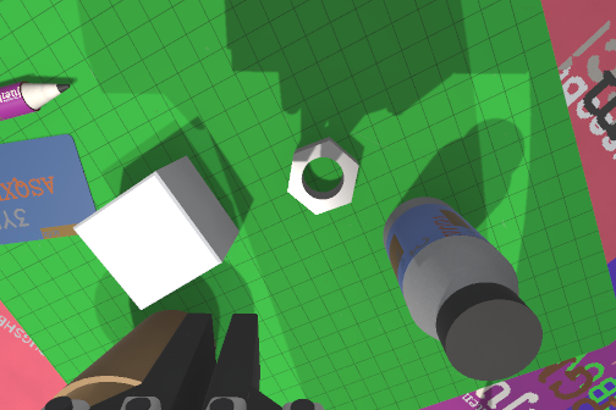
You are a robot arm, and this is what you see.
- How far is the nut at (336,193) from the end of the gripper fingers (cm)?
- Estimated at 11.9 cm.
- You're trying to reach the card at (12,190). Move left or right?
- The card at (12,190)? left.
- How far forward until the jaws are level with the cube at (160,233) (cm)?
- 8.0 cm forward.
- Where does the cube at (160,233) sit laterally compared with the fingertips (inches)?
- It comes to 1.7 in left.
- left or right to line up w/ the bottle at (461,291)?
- Pretty sure it's right.
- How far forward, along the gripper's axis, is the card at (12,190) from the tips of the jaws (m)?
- That'd be 0.131 m.
